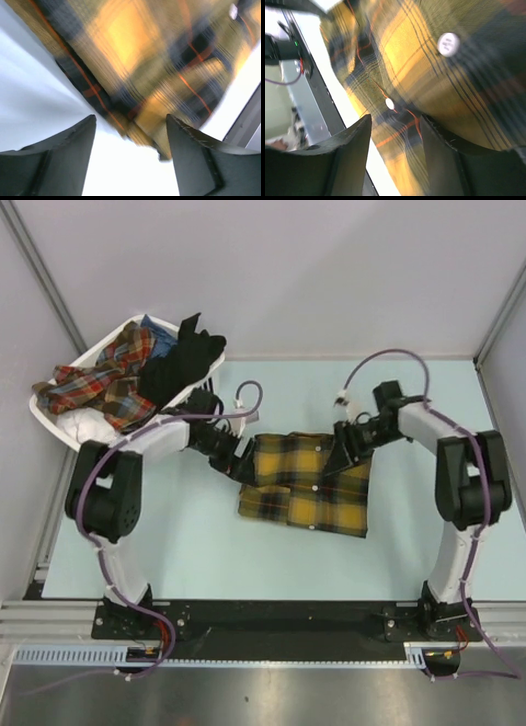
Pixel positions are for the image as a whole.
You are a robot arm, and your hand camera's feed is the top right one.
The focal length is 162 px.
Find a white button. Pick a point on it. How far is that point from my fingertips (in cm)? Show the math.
Where the fingertips would meet: pixel (394, 113), depth ≈ 14.9 cm
White button: pixel (448, 43), depth ≈ 11.0 cm
Forward = object depth - fingertip depth = 11.0 - 14.9 = -3.9 cm
Right of the fingertips ≈ 3.7 cm
Down from the fingertips ≈ -5.2 cm
Distance = sqrt(forward^2 + right^2 + down^2) = sqrt((-3.9)^2 + 3.7^2 + (-5.2)^2) = 7.5 cm
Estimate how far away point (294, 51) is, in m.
0.49
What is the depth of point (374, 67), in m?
0.19
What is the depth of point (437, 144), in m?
0.09
